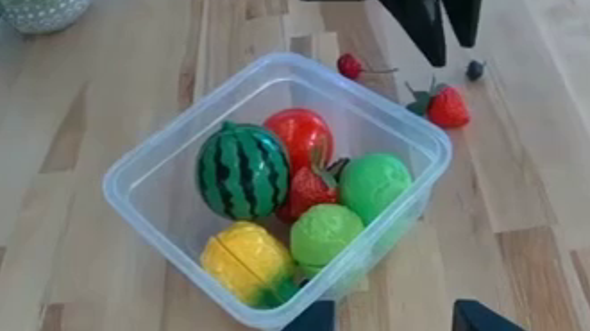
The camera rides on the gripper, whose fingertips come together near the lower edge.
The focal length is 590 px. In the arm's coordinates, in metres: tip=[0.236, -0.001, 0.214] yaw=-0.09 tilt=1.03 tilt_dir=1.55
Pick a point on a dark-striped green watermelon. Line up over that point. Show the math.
Dark-striped green watermelon: at (242, 160)
Going straight down, the gripper lands: below the picture
Gap right in the picture ≈ -0.098 m
Gap up in the picture ≈ 0.209 m
Picture right, in the arm's axes = (cos(yaw), sin(yaw)) = (cos(-0.09), sin(-0.09)) = (0.996, -0.090)
Picture up, in the arm's axes = (-sin(yaw), cos(yaw)) = (0.090, 0.996)
Move = gap right · picture right + gap up · picture up = -0.098 · (0.996, -0.090) + 0.209 · (0.090, 0.996) = (-0.079, 0.217) m
Target = tip + move = (0.236, -0.001) + (-0.079, 0.217) = (0.157, 0.216) m
Distance to move = √((-0.079)² + 0.217²) = 0.231 m
Lined up before moving (within 0.02 m)? 0.231 ≥ 0.02, so no
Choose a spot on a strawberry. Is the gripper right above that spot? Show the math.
Strawberry: at (437, 104)
Going straight down, the gripper lands: below the picture
Gap right in the picture ≈ 0.032 m
Gap up in the picture ≈ 0.304 m
Picture right, in the arm's axes = (cos(yaw), sin(yaw)) = (cos(-0.09), sin(-0.09)) = (0.996, -0.090)
Picture up, in the arm's axes = (-sin(yaw), cos(yaw)) = (0.090, 0.996)
Move = gap right · picture right + gap up · picture up = 0.032 · (0.996, -0.090) + 0.304 · (0.090, 0.996) = (0.059, 0.300) m
Target = tip + move = (0.236, -0.001) + (0.059, 0.300) = (0.295, 0.299) m
Distance to move = √(0.059² + 0.300²) = 0.306 m
Lined up (within 0.02 m)? 0.306 ≥ 0.02, so no
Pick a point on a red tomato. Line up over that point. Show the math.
Red tomato: at (297, 126)
Going straight down, the gripper lands: below the picture
Gap right in the picture ≈ -0.066 m
Gap up in the picture ≈ 0.245 m
Picture right, in the arm's axes = (cos(yaw), sin(yaw)) = (cos(-0.09), sin(-0.09)) = (0.996, -0.090)
Picture up, in the arm's axes = (-sin(yaw), cos(yaw)) = (0.090, 0.996)
Move = gap right · picture right + gap up · picture up = -0.066 · (0.996, -0.090) + 0.245 · (0.090, 0.996) = (-0.044, 0.250) m
Target = tip + move = (0.236, -0.001) + (-0.044, 0.250) = (0.192, 0.249) m
Distance to move = √((-0.044)² + 0.250²) = 0.254 m
Lined up before moving (within 0.02 m)? 0.254 ≥ 0.02, so no
